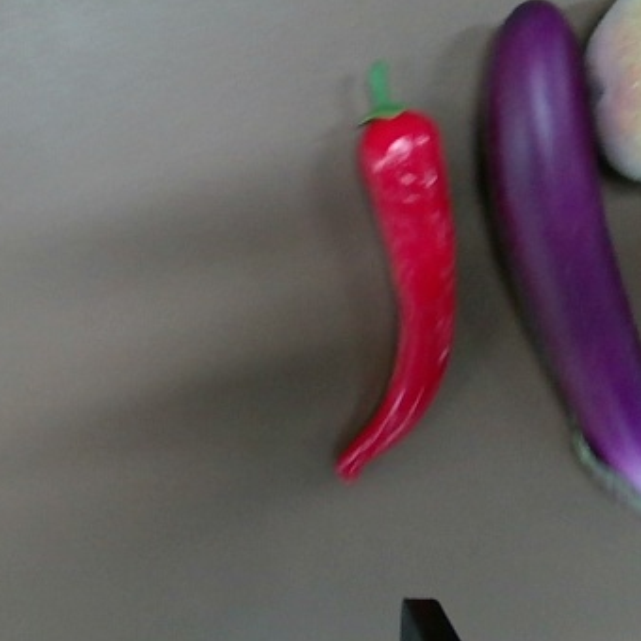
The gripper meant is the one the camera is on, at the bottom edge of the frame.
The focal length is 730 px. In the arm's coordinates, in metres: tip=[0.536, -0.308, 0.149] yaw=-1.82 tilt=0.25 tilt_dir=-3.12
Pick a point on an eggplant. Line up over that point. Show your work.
Eggplant: at (540, 140)
Where the gripper would land: (183, 362)
Error right in the image: about 0.134 m
Error up in the image: about 0.092 m
Image right, in the arm's axes = (cos(yaw), sin(yaw)) = (cos(-1.82), sin(-1.82)) = (-0.247, -0.969)
Image up, in the arm's axes = (-sin(yaw), cos(yaw)) = (0.969, -0.247)
Move = error right * image right + error up * image up = 0.134 * (-0.247, -0.969) + 0.092 * (0.969, -0.247) = (0.056, -0.153) m
Target = tip + move = (0.536, -0.308) + (0.056, -0.153) = (0.592, -0.461) m
Length of the move = sqrt(0.056^2 + (-0.153)^2) = 0.163 m
Already lined up (within 0.02 m)? 0.163 >= 0.02, so no
